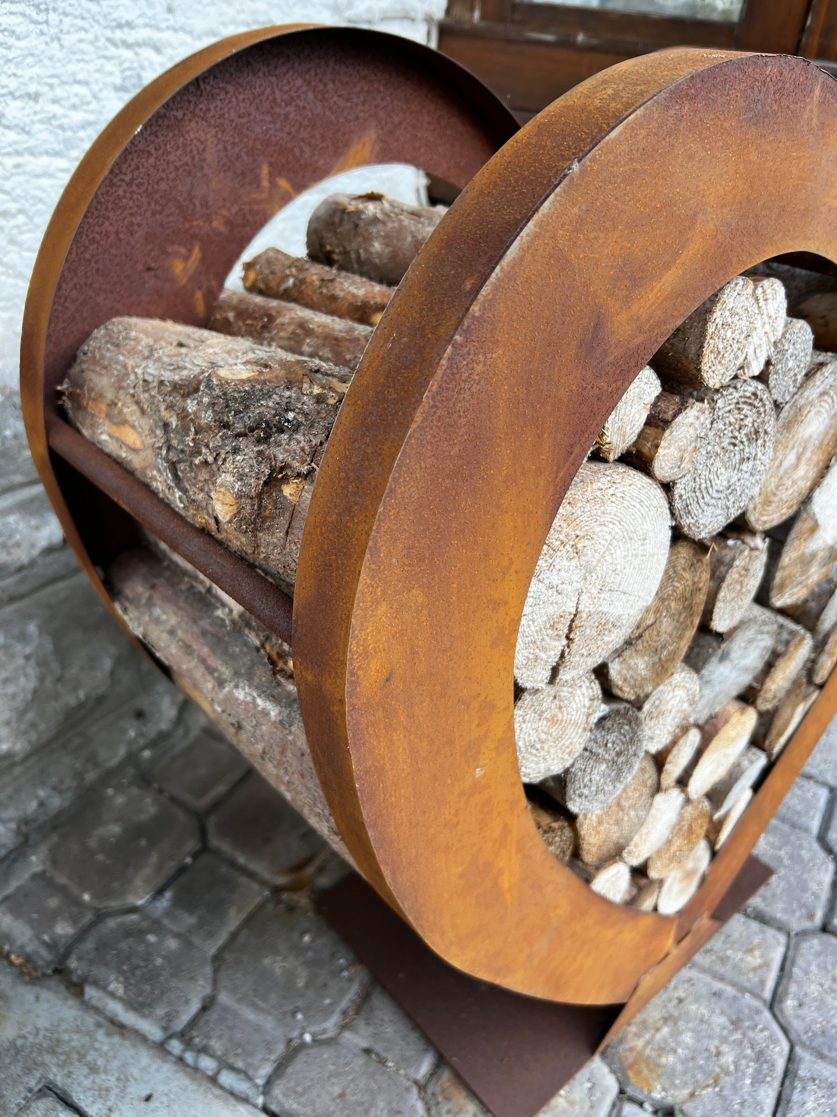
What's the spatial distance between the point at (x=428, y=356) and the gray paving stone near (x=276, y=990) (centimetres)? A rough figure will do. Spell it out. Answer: fifty-six centimetres
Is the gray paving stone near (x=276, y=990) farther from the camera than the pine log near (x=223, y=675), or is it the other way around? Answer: the gray paving stone
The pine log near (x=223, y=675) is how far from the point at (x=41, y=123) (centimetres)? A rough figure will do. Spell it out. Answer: forty-seven centimetres
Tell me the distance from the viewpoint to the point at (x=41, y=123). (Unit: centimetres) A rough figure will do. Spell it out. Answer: seventy-nine centimetres
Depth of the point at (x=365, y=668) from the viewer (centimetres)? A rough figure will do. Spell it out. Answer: forty-three centimetres
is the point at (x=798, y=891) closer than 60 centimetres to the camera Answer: no
